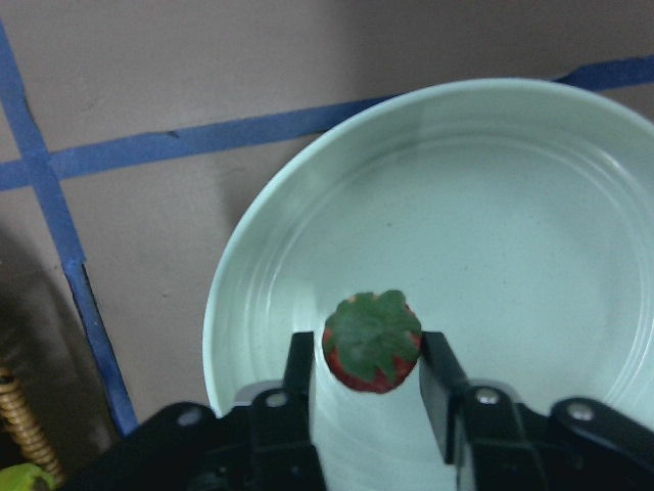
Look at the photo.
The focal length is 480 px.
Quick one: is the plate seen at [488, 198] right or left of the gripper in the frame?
Right.
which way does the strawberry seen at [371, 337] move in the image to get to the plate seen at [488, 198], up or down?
Up.
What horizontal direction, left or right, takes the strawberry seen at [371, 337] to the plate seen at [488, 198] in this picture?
Right.
